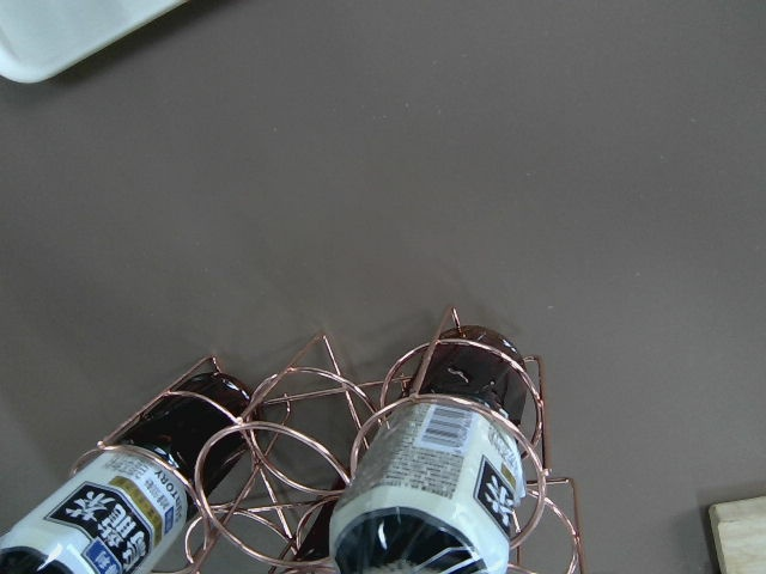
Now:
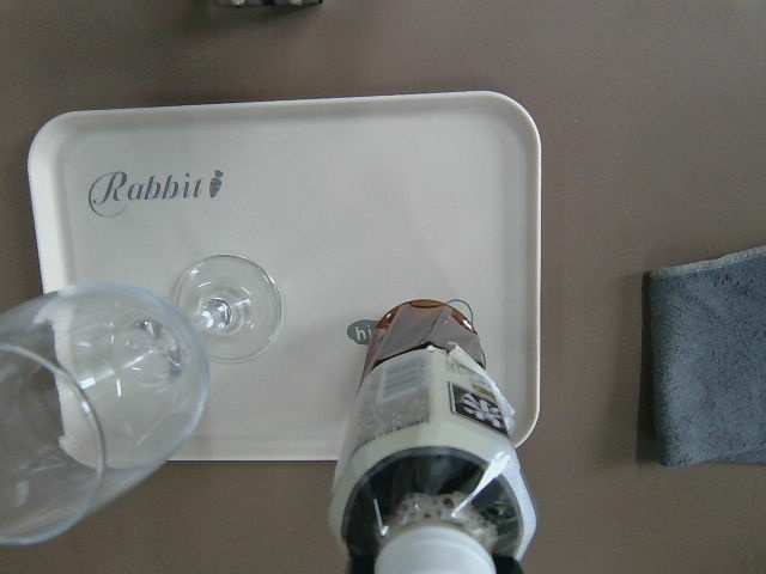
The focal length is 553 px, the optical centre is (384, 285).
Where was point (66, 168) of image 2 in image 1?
out of view
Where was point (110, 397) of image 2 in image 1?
out of view
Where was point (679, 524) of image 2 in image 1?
out of view
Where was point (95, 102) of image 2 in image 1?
out of view
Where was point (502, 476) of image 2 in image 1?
moved
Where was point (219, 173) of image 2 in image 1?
out of view
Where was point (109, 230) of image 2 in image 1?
out of view
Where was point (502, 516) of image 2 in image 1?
moved
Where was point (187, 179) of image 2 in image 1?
out of view
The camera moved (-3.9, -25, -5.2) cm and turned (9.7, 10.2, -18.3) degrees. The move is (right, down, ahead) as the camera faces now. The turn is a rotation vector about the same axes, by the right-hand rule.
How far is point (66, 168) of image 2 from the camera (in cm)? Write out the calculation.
Same point in image 1: out of view, so can't triangulate
Estimated depth ≈ 34.6 cm
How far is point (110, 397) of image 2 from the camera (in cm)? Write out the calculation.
Same point in image 1: out of view, so can't triangulate
Estimated depth ≈ 17.7 cm
